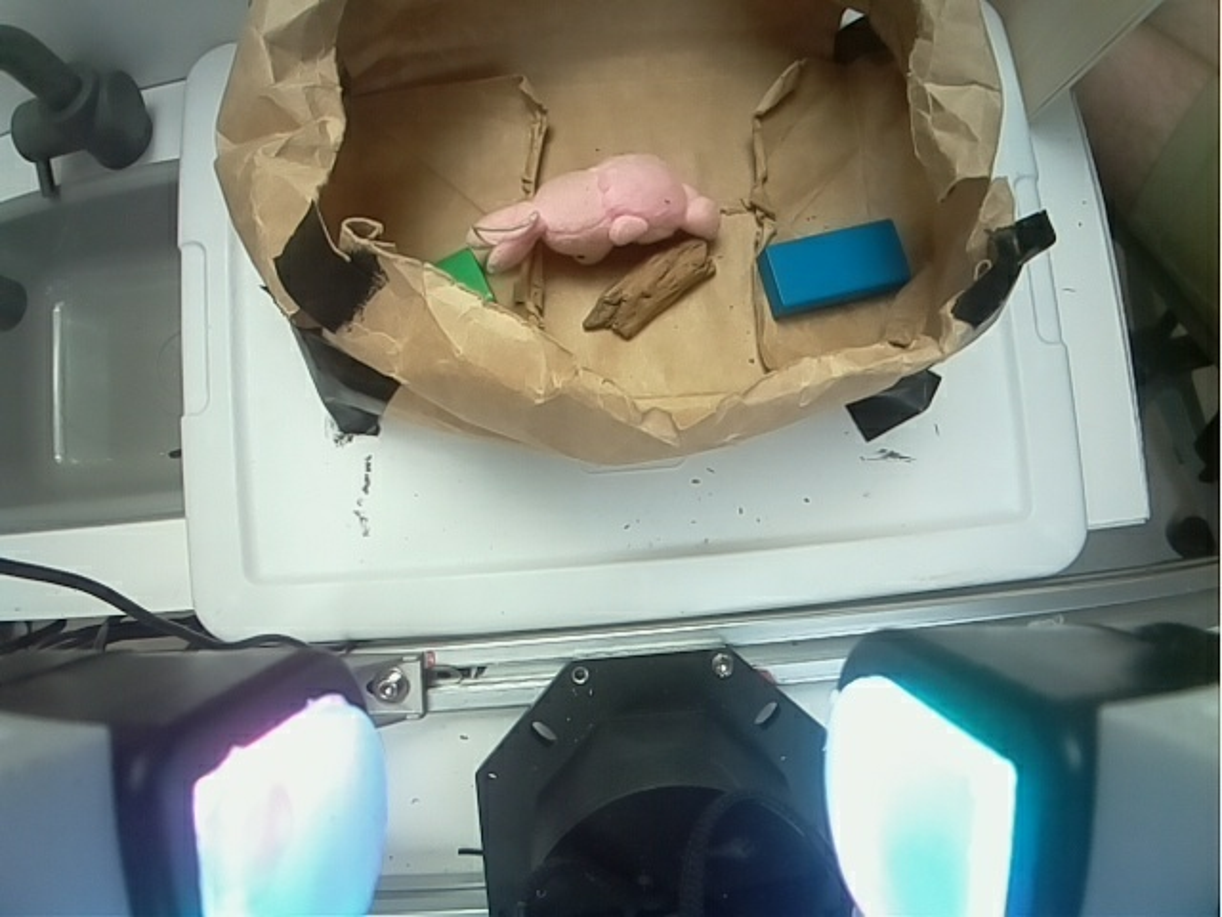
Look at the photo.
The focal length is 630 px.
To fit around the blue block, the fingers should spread 31 millimetres.
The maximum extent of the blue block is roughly 64 millimetres.
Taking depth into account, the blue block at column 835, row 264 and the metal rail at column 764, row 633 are 163 millimetres apart.
